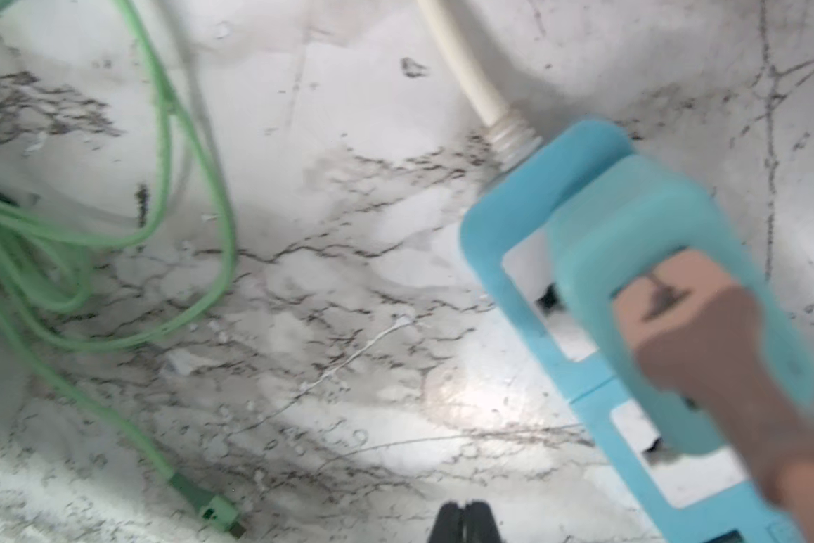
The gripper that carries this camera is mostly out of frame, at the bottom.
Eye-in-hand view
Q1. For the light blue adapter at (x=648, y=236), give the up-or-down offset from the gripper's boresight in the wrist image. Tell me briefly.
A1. Just 0.061 m up.

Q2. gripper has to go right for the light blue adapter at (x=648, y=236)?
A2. yes

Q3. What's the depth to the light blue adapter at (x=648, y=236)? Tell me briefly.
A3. 0.067 m or so.

